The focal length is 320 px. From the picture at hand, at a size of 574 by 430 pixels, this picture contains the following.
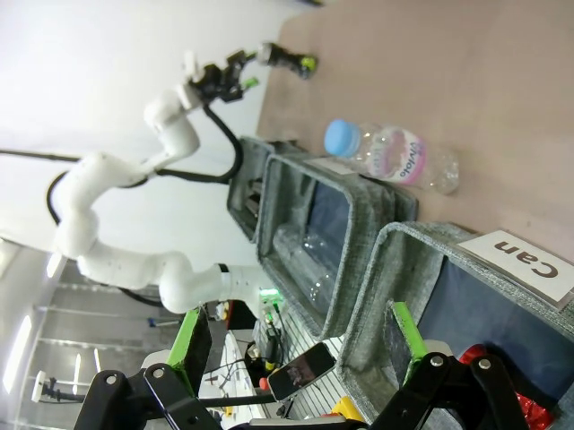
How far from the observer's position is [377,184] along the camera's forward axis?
0.41 m

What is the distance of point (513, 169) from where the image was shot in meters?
0.28

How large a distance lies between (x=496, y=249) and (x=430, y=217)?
0.464 feet

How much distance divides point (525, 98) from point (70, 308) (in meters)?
4.61

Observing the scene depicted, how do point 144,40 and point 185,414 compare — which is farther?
point 144,40

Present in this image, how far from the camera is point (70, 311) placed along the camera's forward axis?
3422 millimetres

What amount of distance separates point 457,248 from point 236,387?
3.575 feet

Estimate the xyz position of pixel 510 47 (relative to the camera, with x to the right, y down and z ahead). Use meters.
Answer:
(0.249, -0.195, 0.264)

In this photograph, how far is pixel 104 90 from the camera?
1.18m

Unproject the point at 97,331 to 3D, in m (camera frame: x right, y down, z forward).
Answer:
(-2.328, 1.353, 3.355)

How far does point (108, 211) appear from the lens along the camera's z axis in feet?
4.94

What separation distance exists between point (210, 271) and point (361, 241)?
73.3 cm

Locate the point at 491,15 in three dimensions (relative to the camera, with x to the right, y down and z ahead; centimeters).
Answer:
(24.7, -24.9, 27.9)

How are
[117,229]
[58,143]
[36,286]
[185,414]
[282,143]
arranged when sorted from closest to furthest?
[185,414] < [282,143] < [58,143] < [117,229] < [36,286]

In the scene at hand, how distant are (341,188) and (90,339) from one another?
4.02 meters

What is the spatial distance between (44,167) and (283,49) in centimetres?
130.6

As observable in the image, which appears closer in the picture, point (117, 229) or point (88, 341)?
point (117, 229)

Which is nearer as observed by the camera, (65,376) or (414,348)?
(414,348)

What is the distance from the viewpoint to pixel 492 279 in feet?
0.69

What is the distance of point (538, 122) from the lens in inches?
9.60

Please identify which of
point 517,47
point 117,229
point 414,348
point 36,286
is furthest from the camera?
point 36,286

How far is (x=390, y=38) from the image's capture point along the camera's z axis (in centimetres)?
45.9

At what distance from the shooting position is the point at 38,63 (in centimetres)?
100.0
